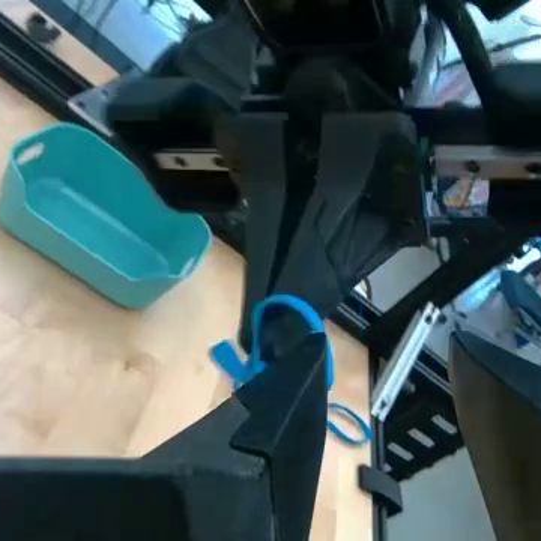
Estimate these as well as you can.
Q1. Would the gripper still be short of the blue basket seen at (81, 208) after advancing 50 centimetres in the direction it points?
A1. no

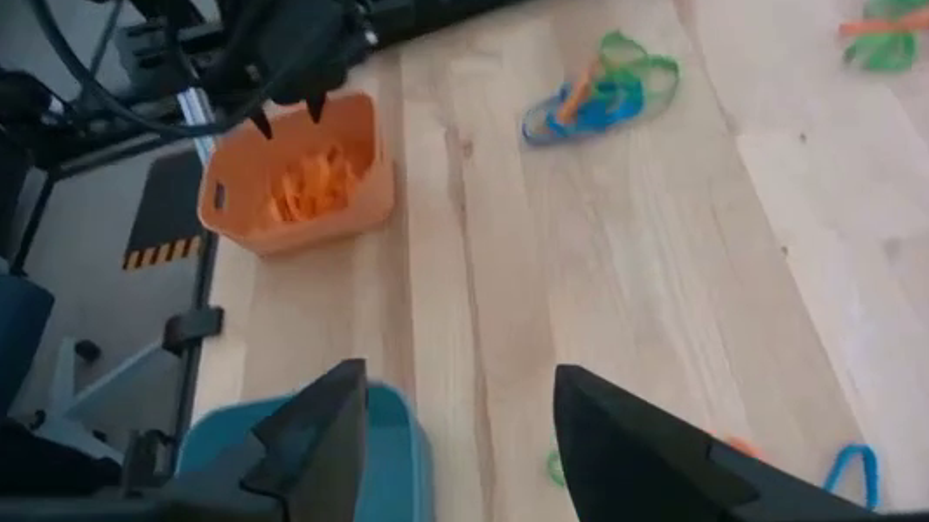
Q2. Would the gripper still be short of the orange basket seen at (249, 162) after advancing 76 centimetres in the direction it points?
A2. no

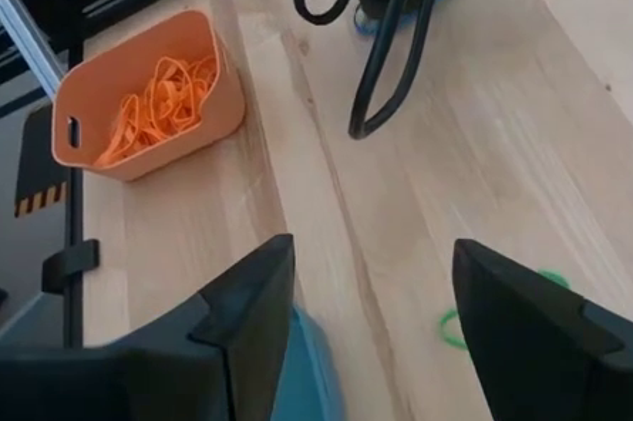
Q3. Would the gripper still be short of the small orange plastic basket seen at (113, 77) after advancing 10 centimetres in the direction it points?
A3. yes

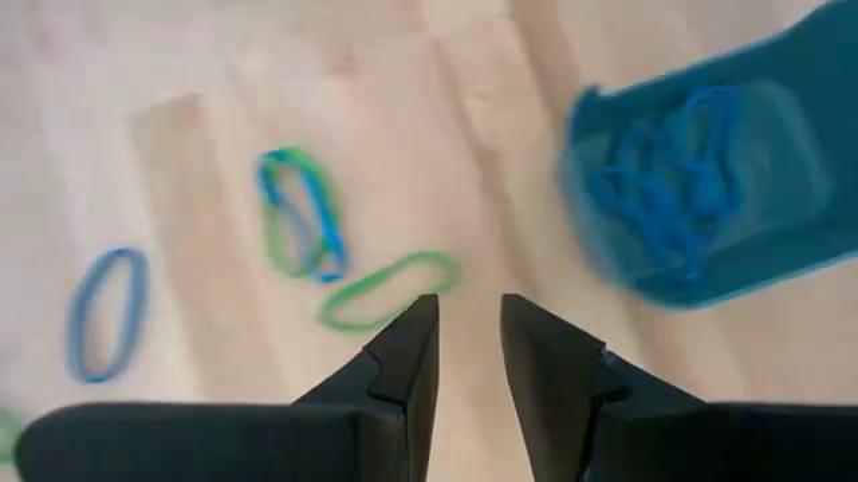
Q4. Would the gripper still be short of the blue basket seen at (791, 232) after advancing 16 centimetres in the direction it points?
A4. no

